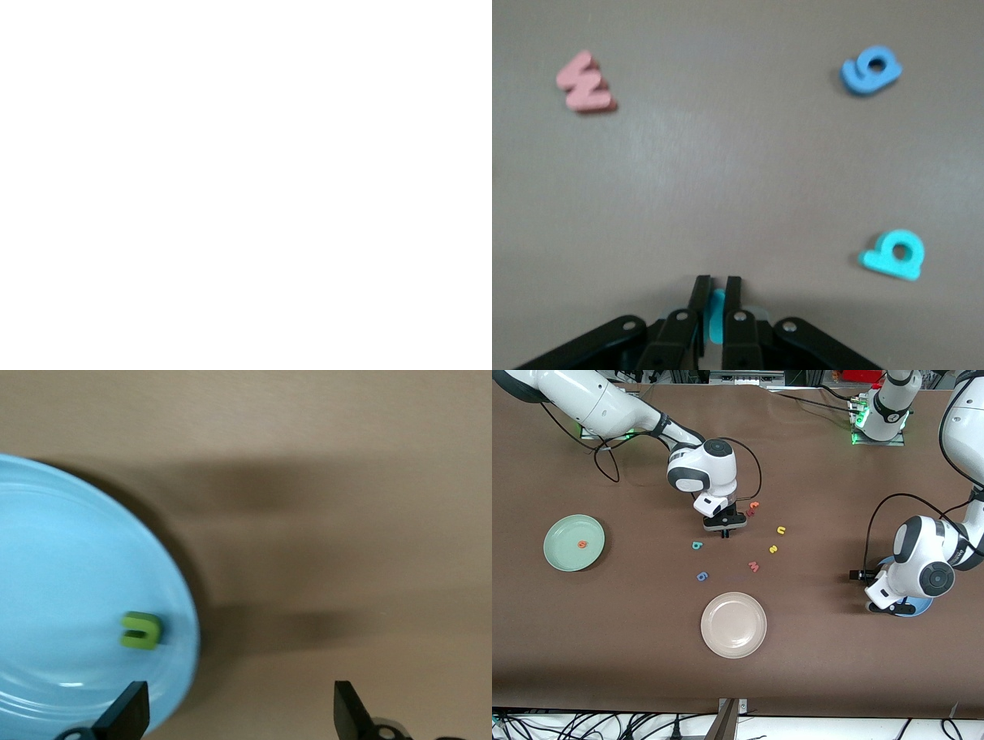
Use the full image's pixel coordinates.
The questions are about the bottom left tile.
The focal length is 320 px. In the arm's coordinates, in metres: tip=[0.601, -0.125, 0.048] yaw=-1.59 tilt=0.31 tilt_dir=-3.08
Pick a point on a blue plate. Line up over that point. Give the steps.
Blue plate: pixel (48, 574)
Spot straight below the gripper: (244, 629)
Error right in the picture ≈ -0.119 m
Error up in the picture ≈ 0.046 m
Picture right, in the arm's axes = (cos(yaw), sin(yaw)) = (cos(-1.59), sin(-1.59)) = (-0.019, -1.000)
Picture up, in the arm's axes = (-sin(yaw), cos(yaw)) = (1.000, -0.019)
Move = error right × picture right + error up × picture up = -0.119 × (-0.019, -1.000) + 0.046 × (1.000, -0.019) = (0.048, 0.118) m
Target = tip + move = (0.601, -0.125) + (0.048, 0.118) = (0.649, -0.007) m
Length of the move = √(0.048² + 0.118²) = 0.127 m
Lined up already (within 0.02 m)? 0.127 ≥ 0.02, so no
